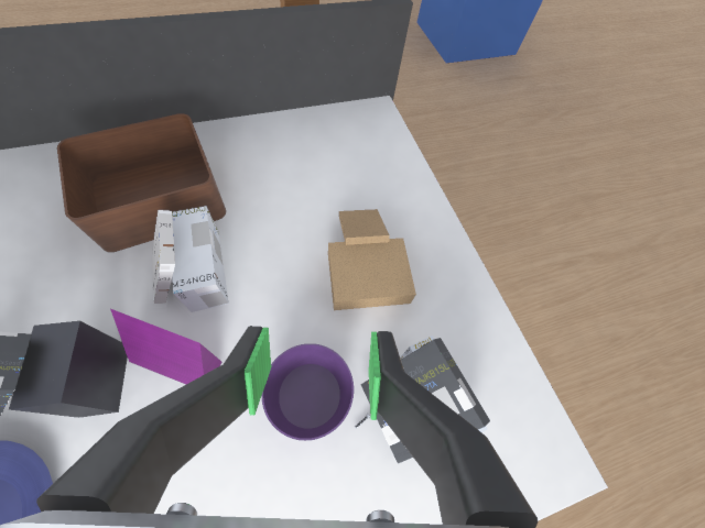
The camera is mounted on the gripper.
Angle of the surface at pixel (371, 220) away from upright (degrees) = 63°
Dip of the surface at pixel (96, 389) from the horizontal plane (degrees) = 90°
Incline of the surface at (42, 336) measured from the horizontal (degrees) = 0°
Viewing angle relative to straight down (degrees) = 29°
